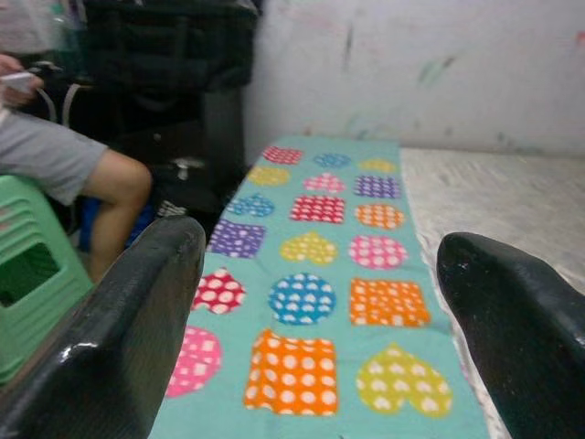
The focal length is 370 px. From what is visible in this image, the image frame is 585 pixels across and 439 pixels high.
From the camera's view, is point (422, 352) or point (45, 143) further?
point (45, 143)

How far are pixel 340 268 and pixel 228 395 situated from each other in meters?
0.331

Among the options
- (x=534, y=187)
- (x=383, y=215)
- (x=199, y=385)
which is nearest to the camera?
(x=199, y=385)

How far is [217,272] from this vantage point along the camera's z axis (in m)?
0.712

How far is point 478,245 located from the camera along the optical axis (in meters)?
0.085

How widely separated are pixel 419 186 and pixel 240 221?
0.534 meters

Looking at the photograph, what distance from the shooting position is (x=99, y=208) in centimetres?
100.3

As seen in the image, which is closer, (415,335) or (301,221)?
(415,335)

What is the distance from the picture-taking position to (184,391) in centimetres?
48.5

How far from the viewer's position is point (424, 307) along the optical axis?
63.4 cm

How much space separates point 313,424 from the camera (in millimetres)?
451

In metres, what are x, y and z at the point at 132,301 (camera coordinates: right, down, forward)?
(-0.028, 0.014, 0.063)

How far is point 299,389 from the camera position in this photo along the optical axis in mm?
495

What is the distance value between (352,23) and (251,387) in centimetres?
118.5

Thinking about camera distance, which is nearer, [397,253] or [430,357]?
[430,357]

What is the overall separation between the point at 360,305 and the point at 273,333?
0.161 meters

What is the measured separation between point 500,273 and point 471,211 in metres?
0.958

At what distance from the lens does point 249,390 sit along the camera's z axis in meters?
0.488

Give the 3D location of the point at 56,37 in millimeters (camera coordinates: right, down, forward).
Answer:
(-766, -576, 1183)

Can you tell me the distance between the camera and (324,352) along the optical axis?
55.0cm

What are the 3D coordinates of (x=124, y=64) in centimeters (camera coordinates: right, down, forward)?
(-47.8, -42.9, 103.1)

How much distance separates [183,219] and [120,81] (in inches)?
44.96

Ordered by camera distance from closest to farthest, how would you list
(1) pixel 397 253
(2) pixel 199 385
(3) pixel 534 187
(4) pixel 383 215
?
(2) pixel 199 385, (1) pixel 397 253, (4) pixel 383 215, (3) pixel 534 187
